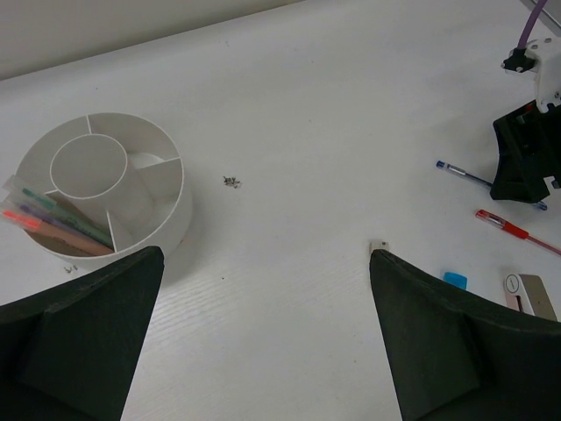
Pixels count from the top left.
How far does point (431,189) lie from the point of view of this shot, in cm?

43.9 centimeters or so.

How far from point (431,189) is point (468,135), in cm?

They're about 11.2 centimeters apart.

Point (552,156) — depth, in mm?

Maybe 353 millimeters.

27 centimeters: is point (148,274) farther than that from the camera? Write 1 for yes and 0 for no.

0

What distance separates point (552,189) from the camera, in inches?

17.9 inches.

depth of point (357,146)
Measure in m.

I'd estimate 0.454 meters.

